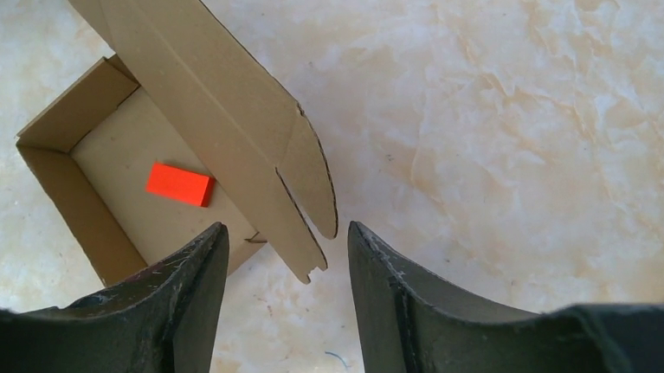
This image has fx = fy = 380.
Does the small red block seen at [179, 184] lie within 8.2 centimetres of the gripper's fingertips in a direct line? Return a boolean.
false
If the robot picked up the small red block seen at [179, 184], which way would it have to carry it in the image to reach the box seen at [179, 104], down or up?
up
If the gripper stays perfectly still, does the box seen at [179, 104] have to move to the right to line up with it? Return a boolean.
true
